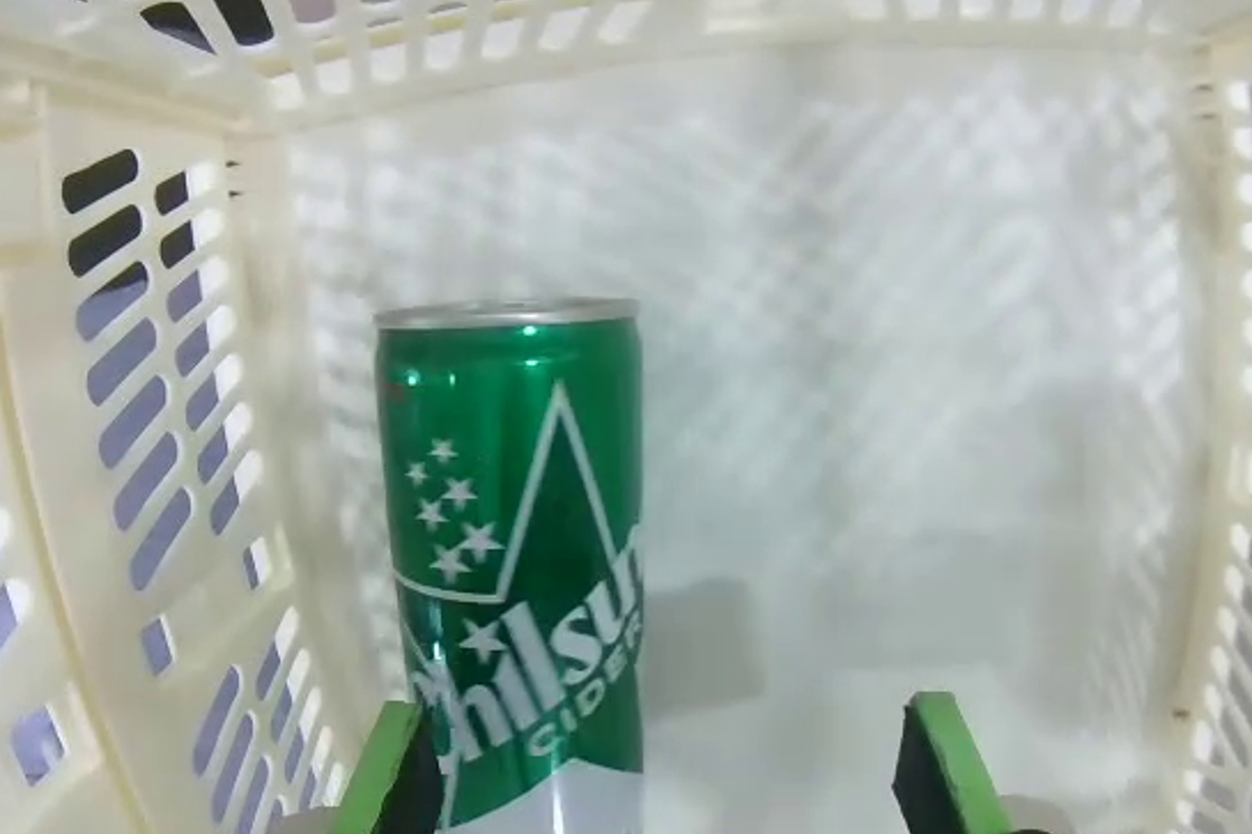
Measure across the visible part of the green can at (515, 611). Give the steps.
Actual size: about 4.6 cm
Edges: (400, 613), (641, 609)
Apparent size = sqrt((641 - 400)^2 + (613 - 609)^2) = 241 px
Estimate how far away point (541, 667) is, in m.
0.148
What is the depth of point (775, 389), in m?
0.183
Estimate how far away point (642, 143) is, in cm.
17.0
